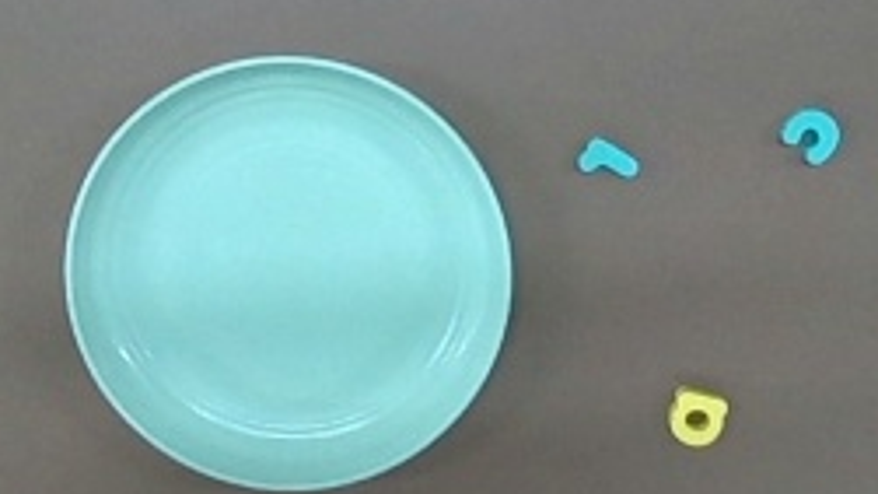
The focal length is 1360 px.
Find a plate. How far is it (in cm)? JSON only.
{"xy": [288, 243], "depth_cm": 62.1}
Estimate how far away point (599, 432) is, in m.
0.644
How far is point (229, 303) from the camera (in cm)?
62.6
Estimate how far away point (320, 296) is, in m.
0.626
